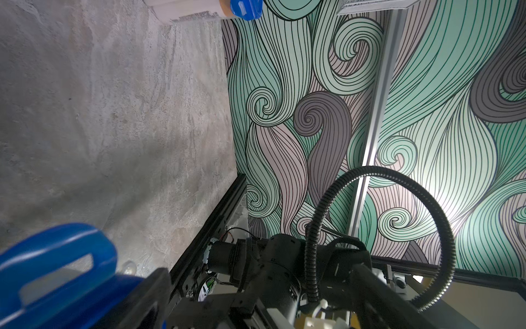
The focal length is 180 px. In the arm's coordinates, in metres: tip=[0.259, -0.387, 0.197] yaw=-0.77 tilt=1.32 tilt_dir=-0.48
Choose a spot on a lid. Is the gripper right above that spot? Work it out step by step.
Lid: pixel (251, 14)
Going straight down, the gripper lands at: (20, 224)
Error right in the picture: about 0.169 m
Error up in the picture: about 0.203 m
Picture right, in the arm's axes = (cos(yaw), sin(yaw)) = (cos(-0.77), sin(-0.77)) = (0.718, -0.696)
Picture up, in the arm's axes = (-sin(yaw), cos(yaw)) = (0.696, 0.718)
Move = error right * picture right + error up * picture up = 0.169 * (0.718, -0.696) + 0.203 * (0.696, 0.718) = (0.263, 0.028) m
New position = tip + move = (0.259, -0.387) + (0.263, 0.028) = (0.522, -0.359) m
Length of the move = sqrt(0.263^2 + 0.028^2) = 0.264 m
Lined up (within 0.02 m)? 0.264 >= 0.02, so no
